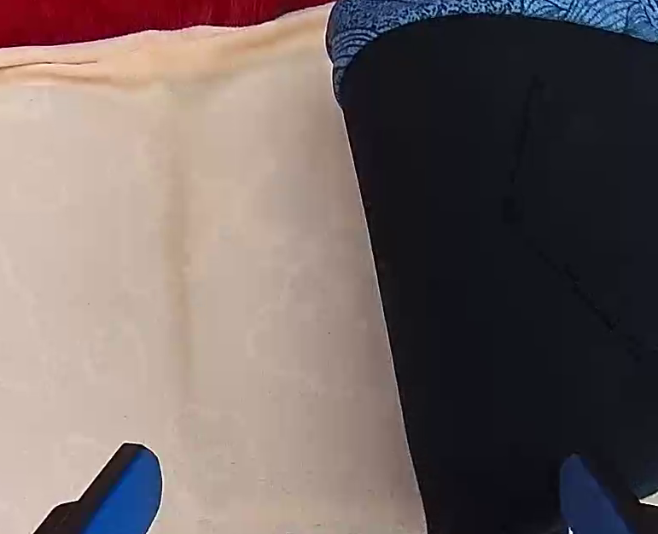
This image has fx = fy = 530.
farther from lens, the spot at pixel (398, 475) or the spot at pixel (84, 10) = the spot at pixel (84, 10)
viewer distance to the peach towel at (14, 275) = 0.230 m
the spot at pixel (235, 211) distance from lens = 0.245 m
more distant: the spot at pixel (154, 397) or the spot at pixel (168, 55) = the spot at pixel (168, 55)
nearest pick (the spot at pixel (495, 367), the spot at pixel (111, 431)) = the spot at pixel (495, 367)
